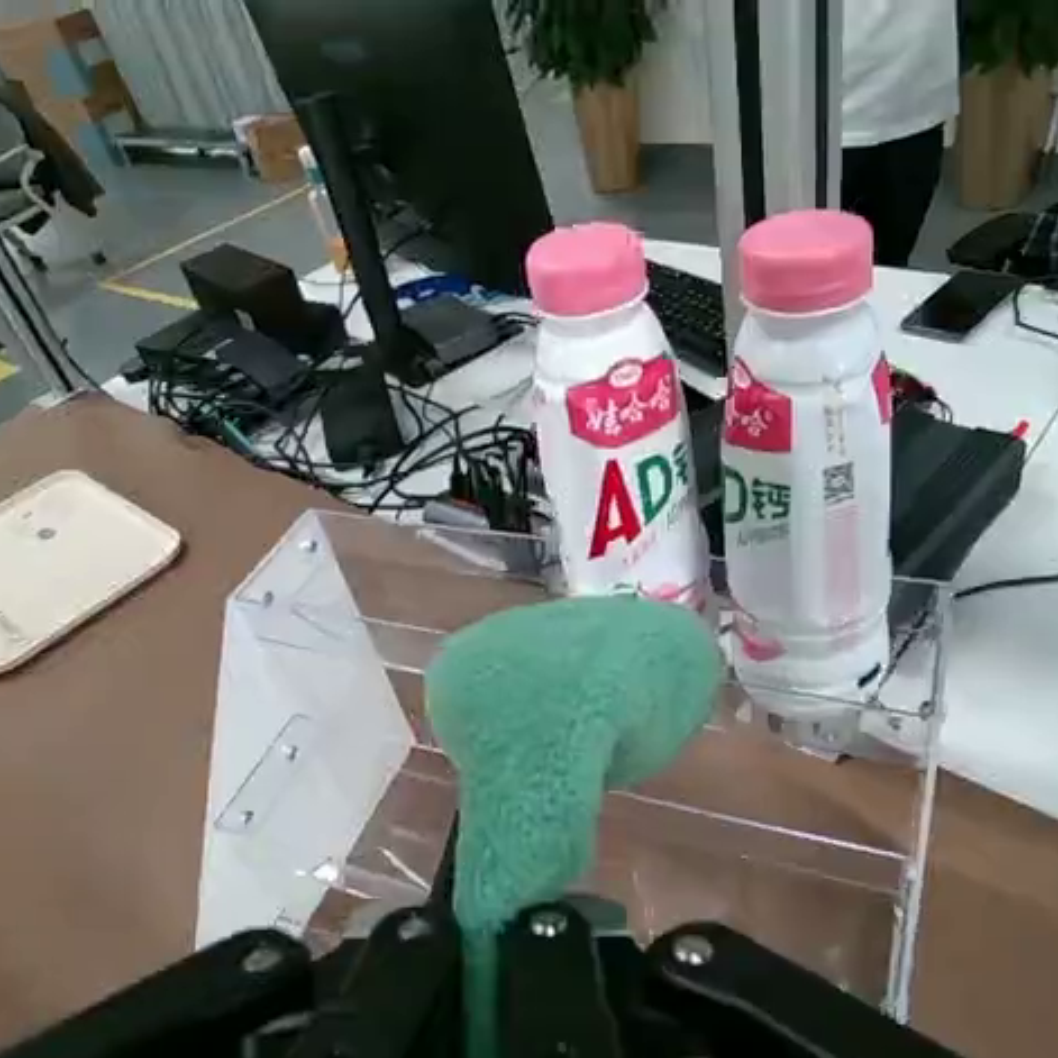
> Hey, how wide's the pink cap at pixel (807, 259) (centimeters)? Leave out the unit.
3.7
> Which one is deeper in the image, the soft teal-green cloth at pixel (567, 697) or the pink cap at pixel (807, 259)?
pink cap
> need distance the pink cap at pixel (807, 259) to the bottle at pixel (612, 425)
(in centimeters) Leave out the unit.
8.6
